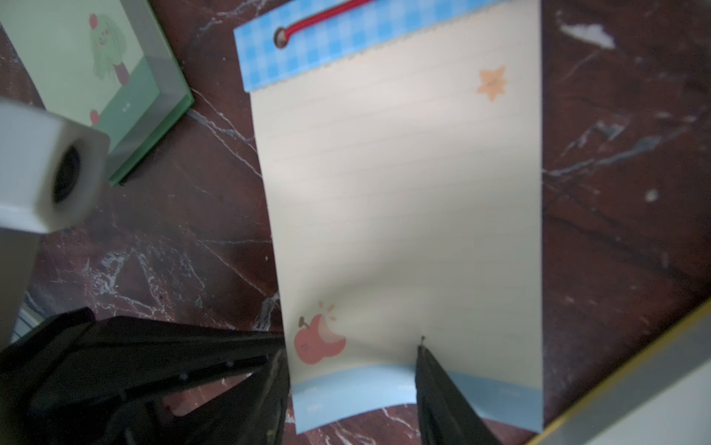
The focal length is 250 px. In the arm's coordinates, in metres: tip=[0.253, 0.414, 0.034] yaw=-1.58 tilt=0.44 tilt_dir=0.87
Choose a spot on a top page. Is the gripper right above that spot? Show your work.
Top page: pixel (399, 192)
Spot straight below the gripper: (358, 346)
Offset right in the image ≈ 0.013 m
Offset up in the image ≈ 0.060 m
Image right, in the arm's axes = (cos(yaw), sin(yaw)) = (cos(-1.58), sin(-1.58)) = (-0.009, -1.000)
Image up, in the arm's axes = (-sin(yaw), cos(yaw)) = (1.000, -0.009)
Move = offset right · image right + offset up · image up = 0.013 · (-0.009, -1.000) + 0.060 · (1.000, -0.009) = (0.060, -0.014) m
Goal = tip + move = (0.253, 0.414) + (0.060, -0.014) = (0.313, 0.400) m
Distance to move = √(0.060² + (-0.014)²) = 0.062 m
Lined up (within 0.02 m)? 0.062 ≥ 0.02, so no
